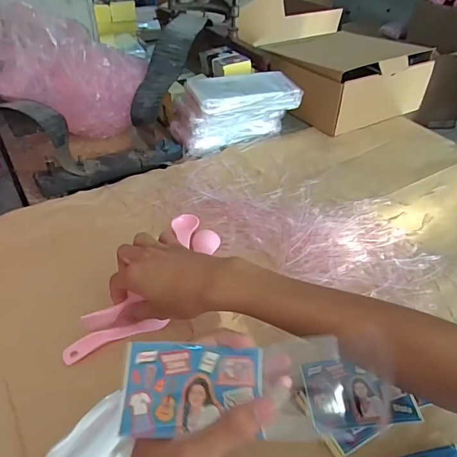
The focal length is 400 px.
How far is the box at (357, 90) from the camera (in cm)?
82.7
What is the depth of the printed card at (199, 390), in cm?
26.9
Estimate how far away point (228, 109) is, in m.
0.679
